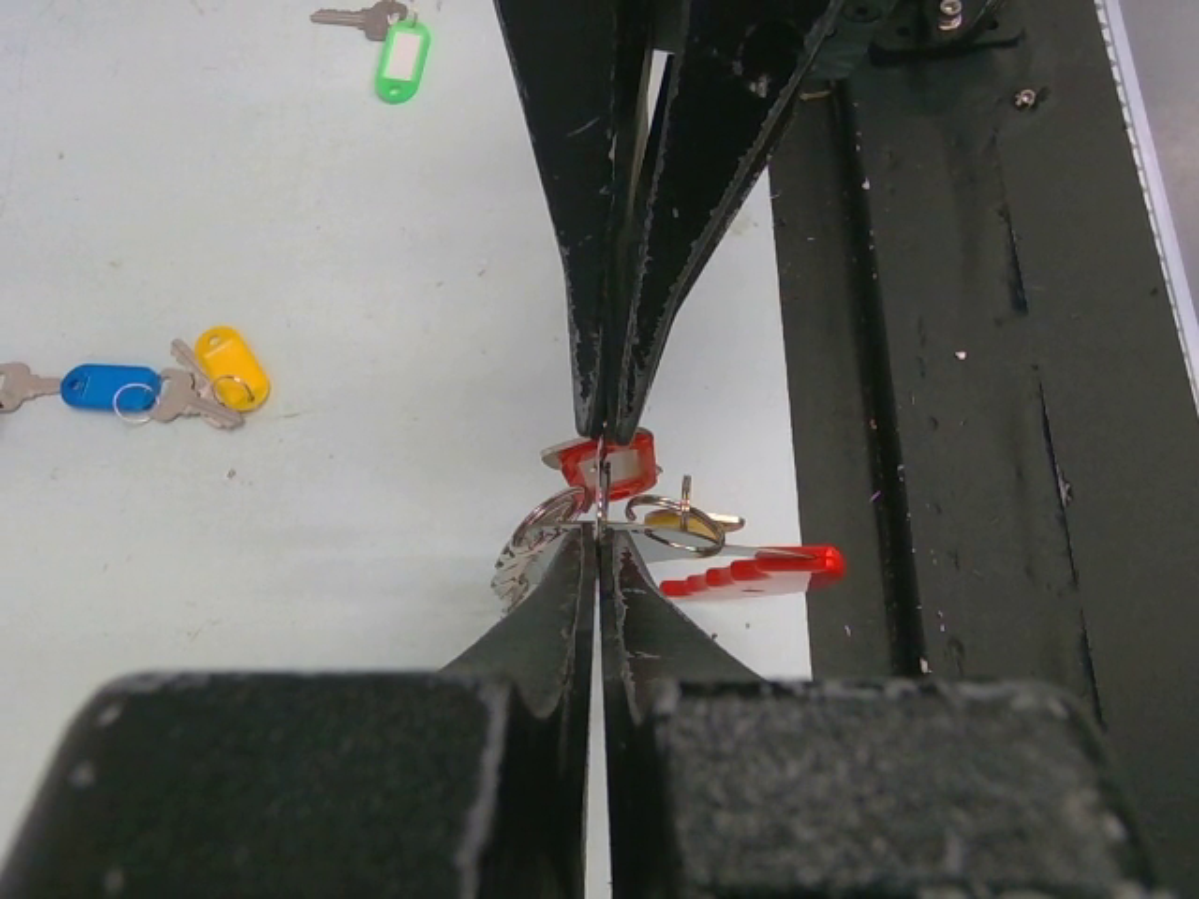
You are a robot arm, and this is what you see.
the blue-tagged key at (109, 388) width, estimated (millimetres): 21
d(the blue-tagged key at (109, 388), the green-tagged key at (401, 64)) (millimetres): 213
the yellow-tagged key at (238, 379) breadth (millimetres): 21
